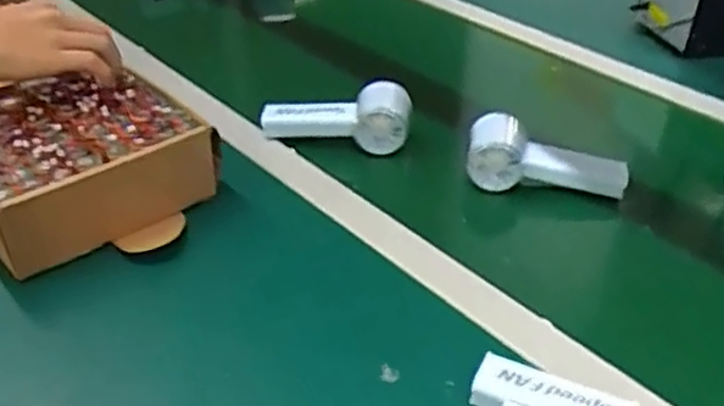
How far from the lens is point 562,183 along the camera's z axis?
0.694m

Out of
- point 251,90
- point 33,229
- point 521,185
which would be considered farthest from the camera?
point 251,90

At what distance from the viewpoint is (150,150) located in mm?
614

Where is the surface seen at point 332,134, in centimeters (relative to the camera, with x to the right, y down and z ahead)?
(-3.1, -7.0, 76.5)

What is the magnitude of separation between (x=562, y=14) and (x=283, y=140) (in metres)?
0.782

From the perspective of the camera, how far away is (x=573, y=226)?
739 millimetres

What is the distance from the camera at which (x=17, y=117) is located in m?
0.639

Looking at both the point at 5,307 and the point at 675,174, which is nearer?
the point at 5,307

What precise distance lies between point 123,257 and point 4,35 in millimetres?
206

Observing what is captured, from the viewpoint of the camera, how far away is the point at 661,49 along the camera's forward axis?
40.41 inches

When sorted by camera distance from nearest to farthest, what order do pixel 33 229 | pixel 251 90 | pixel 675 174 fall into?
pixel 33 229
pixel 675 174
pixel 251 90

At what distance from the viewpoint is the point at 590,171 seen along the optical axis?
677mm

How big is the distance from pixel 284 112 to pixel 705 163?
2.131 feet

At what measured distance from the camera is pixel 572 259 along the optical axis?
2.489ft

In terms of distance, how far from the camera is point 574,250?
75.3cm

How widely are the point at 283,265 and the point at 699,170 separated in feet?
2.366

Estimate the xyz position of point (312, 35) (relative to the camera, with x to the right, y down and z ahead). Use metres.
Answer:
(-0.080, -0.270, 1.201)

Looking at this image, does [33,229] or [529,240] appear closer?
[33,229]

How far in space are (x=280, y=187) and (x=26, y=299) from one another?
0.241m

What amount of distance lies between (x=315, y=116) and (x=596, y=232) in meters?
0.308

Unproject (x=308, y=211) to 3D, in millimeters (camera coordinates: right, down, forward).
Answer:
(-49, 8, 681)

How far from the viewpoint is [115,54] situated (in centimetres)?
68.8

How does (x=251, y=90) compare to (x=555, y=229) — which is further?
(x=251, y=90)
